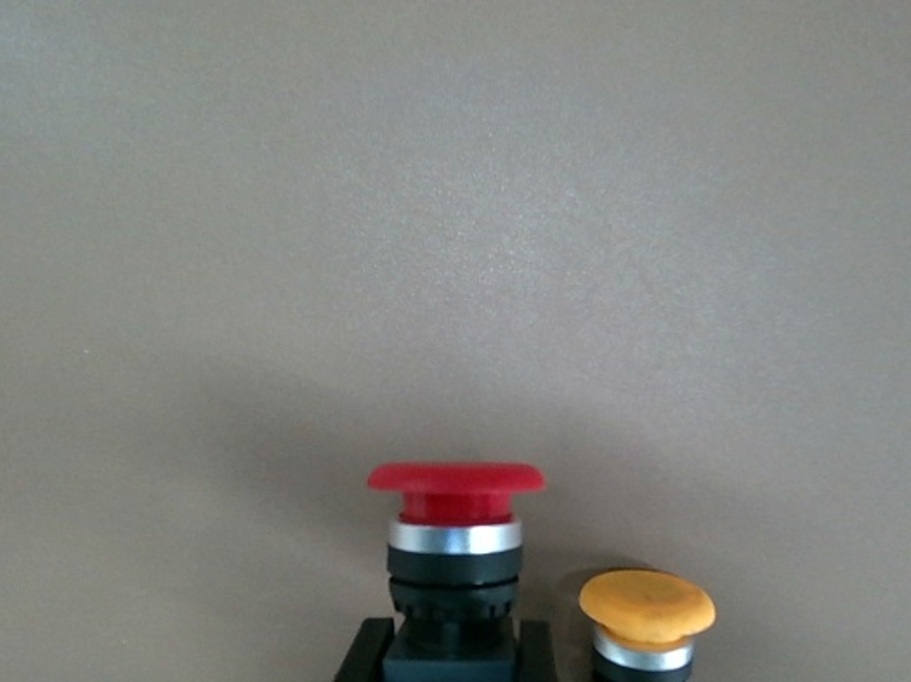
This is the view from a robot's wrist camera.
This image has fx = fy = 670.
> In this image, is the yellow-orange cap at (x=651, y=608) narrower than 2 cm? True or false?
False
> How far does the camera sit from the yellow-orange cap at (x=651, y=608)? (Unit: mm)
189 mm
